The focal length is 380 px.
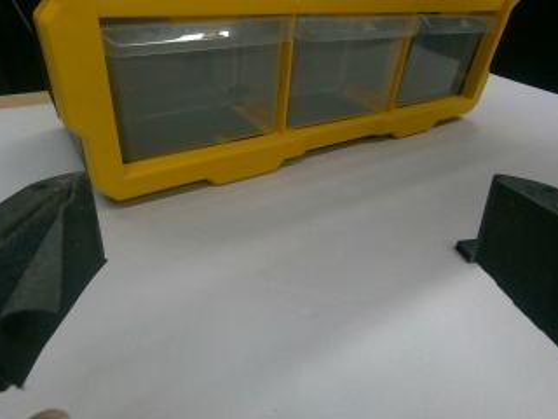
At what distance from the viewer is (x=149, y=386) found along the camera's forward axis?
0.147 metres

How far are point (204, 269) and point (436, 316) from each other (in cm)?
12.1

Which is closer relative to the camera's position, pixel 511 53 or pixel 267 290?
pixel 267 290

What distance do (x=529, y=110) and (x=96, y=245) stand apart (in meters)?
0.532

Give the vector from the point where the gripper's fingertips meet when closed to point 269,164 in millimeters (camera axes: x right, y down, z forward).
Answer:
(-10, -29, 177)

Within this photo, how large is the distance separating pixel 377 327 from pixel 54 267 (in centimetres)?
15.0

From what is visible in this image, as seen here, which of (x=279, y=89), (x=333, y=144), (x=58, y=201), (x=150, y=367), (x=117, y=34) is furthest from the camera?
(x=333, y=144)

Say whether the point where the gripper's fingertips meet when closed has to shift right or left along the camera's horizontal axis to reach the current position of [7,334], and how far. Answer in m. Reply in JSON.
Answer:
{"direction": "left", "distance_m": 0.046}

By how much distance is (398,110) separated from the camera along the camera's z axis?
35.2cm

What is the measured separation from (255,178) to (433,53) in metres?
0.207

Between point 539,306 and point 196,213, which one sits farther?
point 196,213

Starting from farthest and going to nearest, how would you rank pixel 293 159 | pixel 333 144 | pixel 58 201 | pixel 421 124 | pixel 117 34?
pixel 421 124, pixel 333 144, pixel 293 159, pixel 117 34, pixel 58 201

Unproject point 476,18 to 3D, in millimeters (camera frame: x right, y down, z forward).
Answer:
(177, -171, 340)

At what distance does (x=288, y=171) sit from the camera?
29.4 centimetres

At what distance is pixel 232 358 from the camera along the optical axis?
0.160 m

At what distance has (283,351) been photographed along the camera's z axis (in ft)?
0.544

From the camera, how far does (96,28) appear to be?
0.176 metres

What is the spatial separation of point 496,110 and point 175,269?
1.426 ft

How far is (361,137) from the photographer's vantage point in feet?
1.180

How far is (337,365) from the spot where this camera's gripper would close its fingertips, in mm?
93

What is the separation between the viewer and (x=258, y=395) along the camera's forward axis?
14.8cm

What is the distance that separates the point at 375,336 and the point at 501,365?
2.21 inches

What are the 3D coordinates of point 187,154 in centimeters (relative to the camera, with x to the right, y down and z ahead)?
(-6.0, -3.6, 24.8)

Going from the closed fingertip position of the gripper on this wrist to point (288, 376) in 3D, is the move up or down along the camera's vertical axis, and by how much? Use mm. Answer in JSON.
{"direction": "down", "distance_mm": 74}

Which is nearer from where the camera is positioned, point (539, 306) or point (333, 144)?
point (539, 306)

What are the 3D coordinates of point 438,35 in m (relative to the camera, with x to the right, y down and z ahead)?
(0.140, -0.153, 0.334)

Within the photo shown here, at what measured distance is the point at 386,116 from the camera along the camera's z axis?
34.2 centimetres
